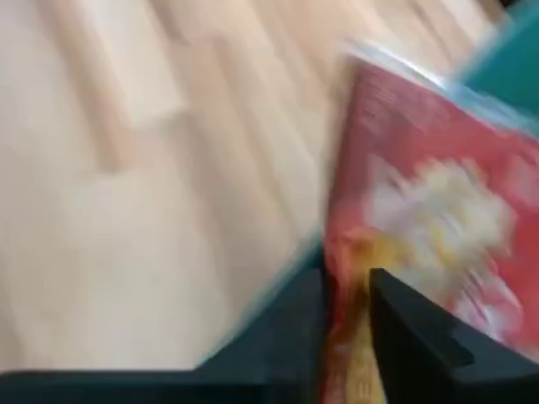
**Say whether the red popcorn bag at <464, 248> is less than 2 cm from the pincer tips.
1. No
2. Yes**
1

